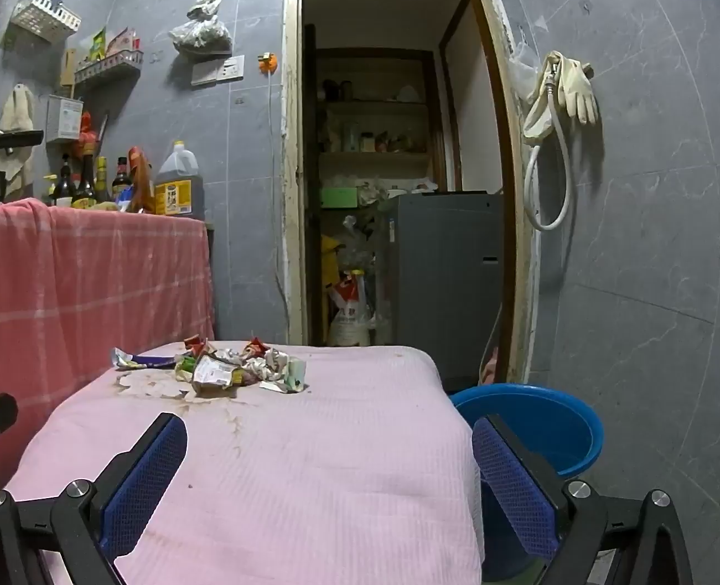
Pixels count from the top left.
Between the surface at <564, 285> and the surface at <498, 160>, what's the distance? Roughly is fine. Roughly 75 cm.
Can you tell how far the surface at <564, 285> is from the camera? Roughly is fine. 93 cm.
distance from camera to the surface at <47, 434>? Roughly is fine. Close to 21 cm.
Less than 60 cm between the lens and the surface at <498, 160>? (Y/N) N.
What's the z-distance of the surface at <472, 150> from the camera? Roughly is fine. Roughly 173 cm from the viewpoint.
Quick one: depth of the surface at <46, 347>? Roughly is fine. 28 cm from the camera.
